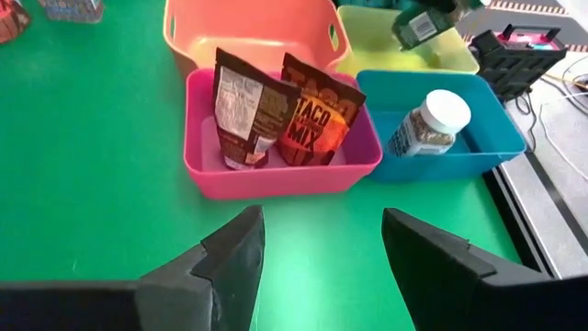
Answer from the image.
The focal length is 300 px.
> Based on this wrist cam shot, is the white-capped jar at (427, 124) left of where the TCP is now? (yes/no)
no
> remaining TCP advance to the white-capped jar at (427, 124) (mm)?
185 mm ahead.
